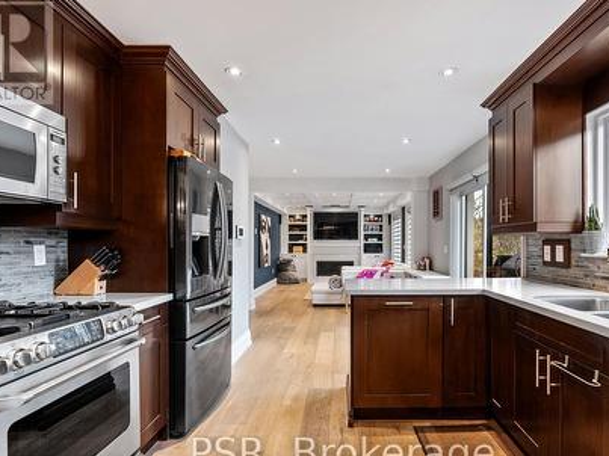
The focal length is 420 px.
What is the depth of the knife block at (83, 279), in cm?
237.7
